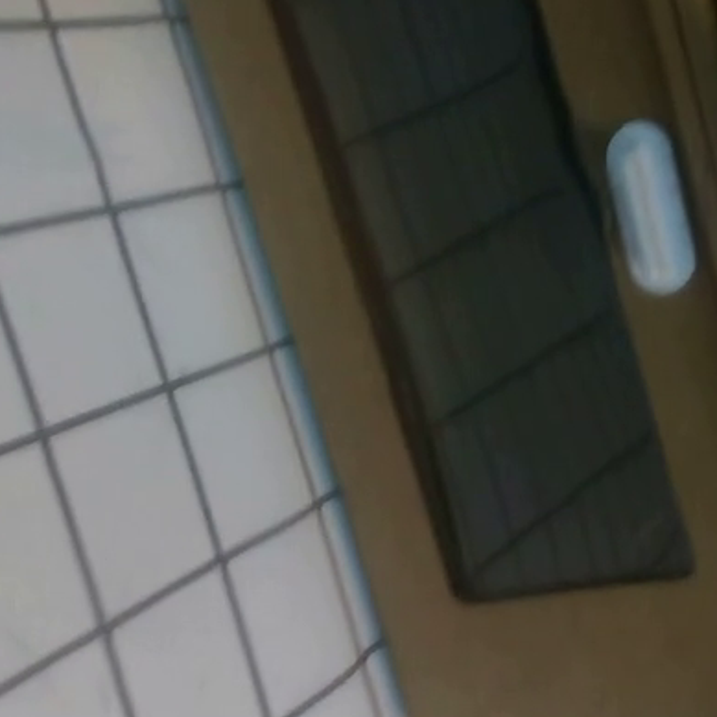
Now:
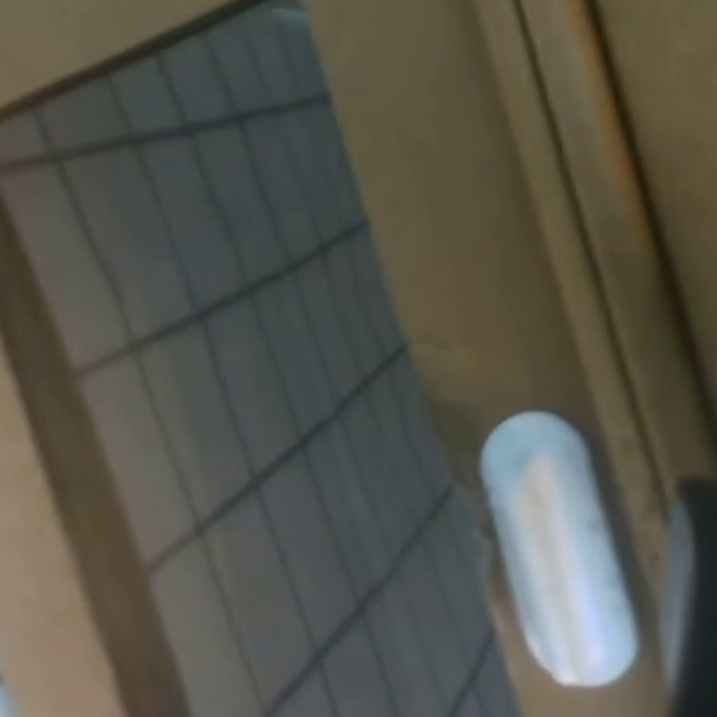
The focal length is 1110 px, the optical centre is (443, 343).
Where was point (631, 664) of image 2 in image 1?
[693, 276]
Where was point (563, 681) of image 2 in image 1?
[654, 285]
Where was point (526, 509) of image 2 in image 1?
[633, 182]
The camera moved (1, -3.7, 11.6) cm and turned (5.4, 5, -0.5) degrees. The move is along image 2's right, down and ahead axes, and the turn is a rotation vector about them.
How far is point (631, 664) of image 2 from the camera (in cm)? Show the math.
Match in image 1: (693, 276)
Lens distortion: small
With the camera's turn undone = (693, 276) rotated by (-5.4, -5, 0.5) degrees = (593, 383)
Parallax in y = 383 - 664 = -281 px
Pixels from centre = 383 - 343 = 40 px
Depth = (focal length · move down - pixels from centre · move ahead) / parallax = (1110 · (-3.7) - 40 · 11.6) / (-281) = (-4107 - 464) / (-281) = -4571 / (-281) = 16.3 cm
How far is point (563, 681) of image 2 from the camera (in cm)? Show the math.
Match in image 1: (654, 285)
Lens distortion: small
With the camera's turn undone = (654, 285) rotated by (-5.4, -5, 0.5) degrees = (555, 391)
Parallax in y = 391 - 681 = -290 px
Pixels from centre = 391 - 343 = 48 px
Depth = (focal length · move down - pixels from centre · move ahead) / parallax = (1110 · (-3.7) - 48 · 11.6) / (-290) = (-4107 - 556.8) / (-290) = -4663.8 / (-290) = 16.1 cm
